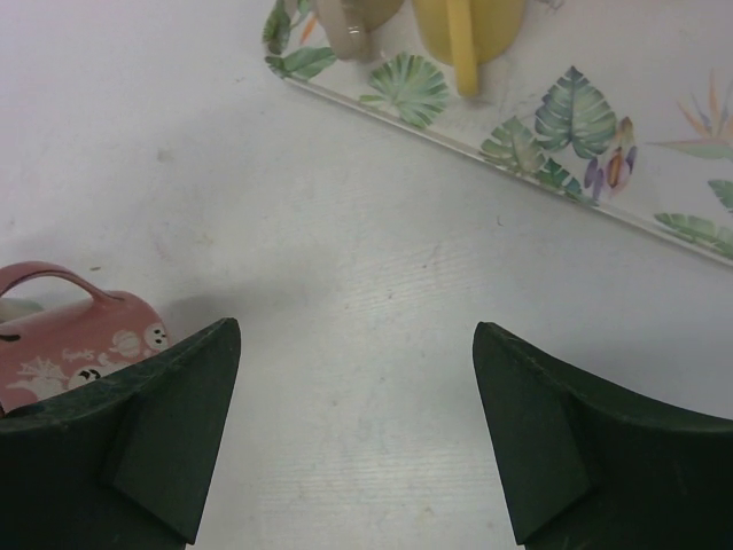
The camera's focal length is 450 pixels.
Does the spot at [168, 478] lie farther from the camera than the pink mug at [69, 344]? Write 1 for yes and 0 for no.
0
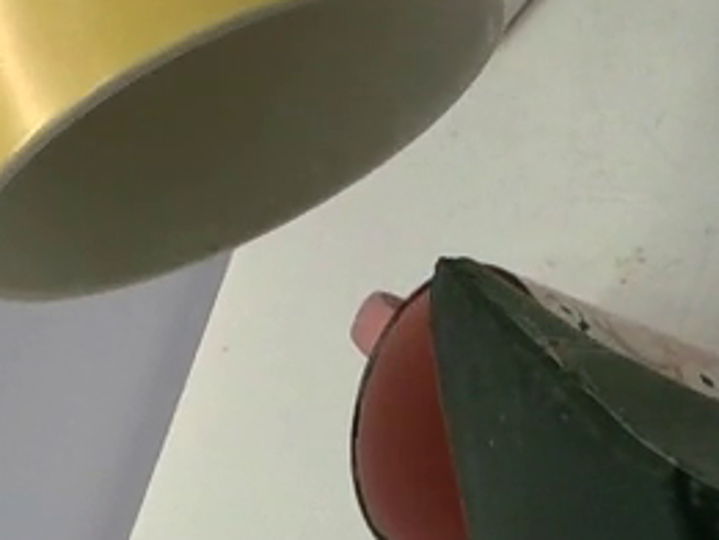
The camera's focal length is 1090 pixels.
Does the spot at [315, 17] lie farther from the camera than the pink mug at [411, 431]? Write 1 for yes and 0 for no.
0
